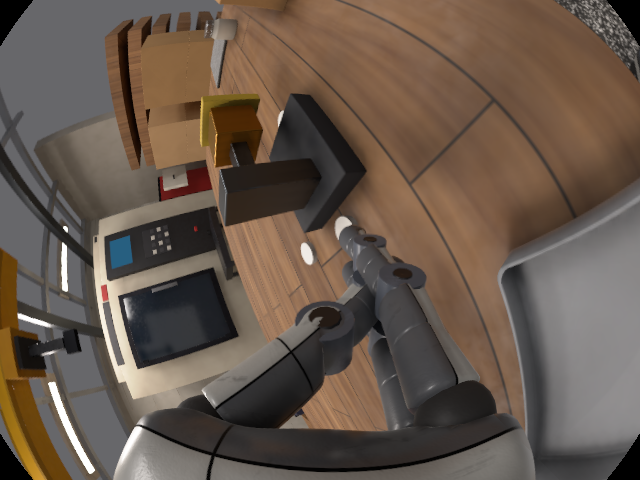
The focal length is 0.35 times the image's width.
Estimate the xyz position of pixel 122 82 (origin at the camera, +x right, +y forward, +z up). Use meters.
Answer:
(-2.519, 1.555, 2.008)

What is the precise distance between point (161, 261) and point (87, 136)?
329.7 centimetres

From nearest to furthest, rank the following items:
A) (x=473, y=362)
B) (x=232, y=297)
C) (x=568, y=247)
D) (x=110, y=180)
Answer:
(x=568, y=247), (x=473, y=362), (x=232, y=297), (x=110, y=180)

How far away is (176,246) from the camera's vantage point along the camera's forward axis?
3155 mm

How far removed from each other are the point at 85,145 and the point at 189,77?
3726 mm

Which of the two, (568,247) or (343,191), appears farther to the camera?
(343,191)

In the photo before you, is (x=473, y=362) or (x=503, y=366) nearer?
(x=503, y=366)

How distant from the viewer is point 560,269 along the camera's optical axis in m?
0.081

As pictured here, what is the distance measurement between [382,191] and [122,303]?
394.6cm

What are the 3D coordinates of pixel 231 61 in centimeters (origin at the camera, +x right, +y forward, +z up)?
(-26.6, 49.0, 53.6)

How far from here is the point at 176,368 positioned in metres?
2.478

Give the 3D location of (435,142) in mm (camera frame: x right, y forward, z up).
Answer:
(87, 144, 74)

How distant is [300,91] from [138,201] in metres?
6.938

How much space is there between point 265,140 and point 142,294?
11.755ft

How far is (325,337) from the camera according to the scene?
0.063 m

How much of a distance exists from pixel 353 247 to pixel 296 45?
0.317 m

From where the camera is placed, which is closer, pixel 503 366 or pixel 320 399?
pixel 503 366

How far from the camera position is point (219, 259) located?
3.516 metres

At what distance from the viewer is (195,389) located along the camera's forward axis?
12.325ft

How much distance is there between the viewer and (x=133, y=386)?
2023 millimetres

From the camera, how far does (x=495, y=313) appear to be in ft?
0.428

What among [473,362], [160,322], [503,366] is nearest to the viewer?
[503,366]

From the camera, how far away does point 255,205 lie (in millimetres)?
216
